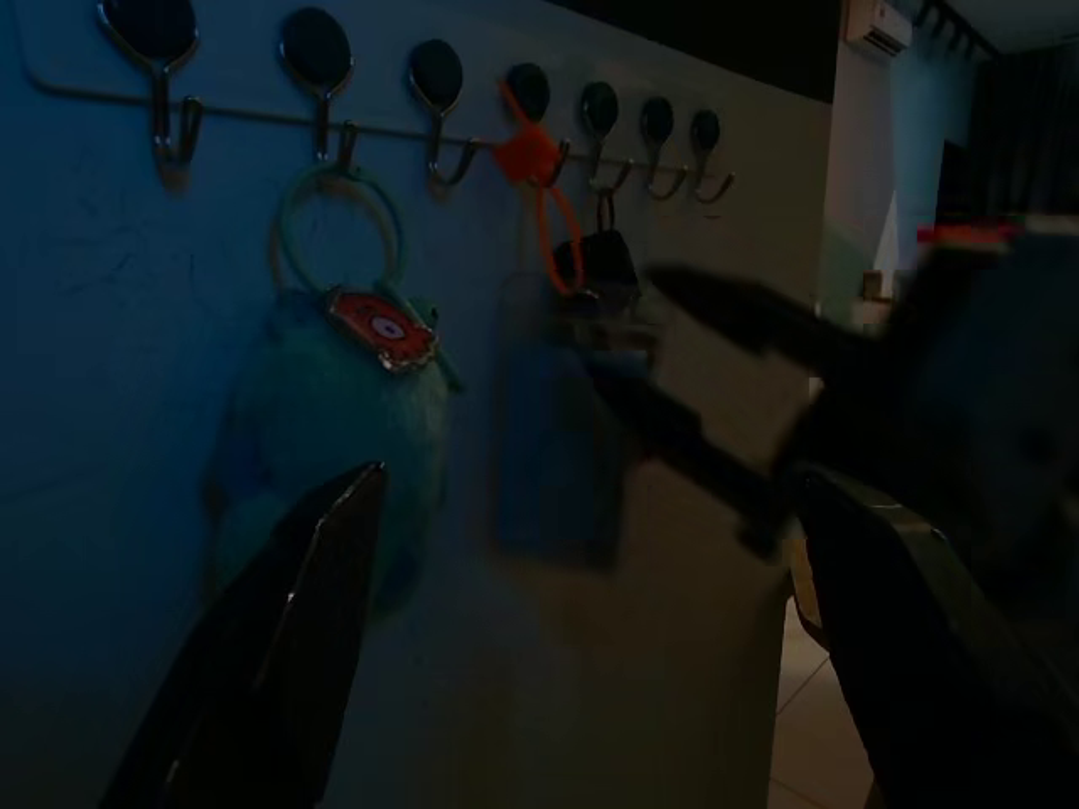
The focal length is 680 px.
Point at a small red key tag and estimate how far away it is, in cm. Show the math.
Pixel: (402, 344)
Edge pixels: (328, 295), (426, 361)
Apparent size = √((426 − 328)² + (361 − 295)²) = 118 px
Physical size ≈ 3.0 cm
Depth = focal length × physical size / apparent size = 680 × 3.0 / 118 = 17.3 cm
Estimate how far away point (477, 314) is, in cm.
24.1
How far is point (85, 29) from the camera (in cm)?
14.7
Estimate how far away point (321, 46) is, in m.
0.18
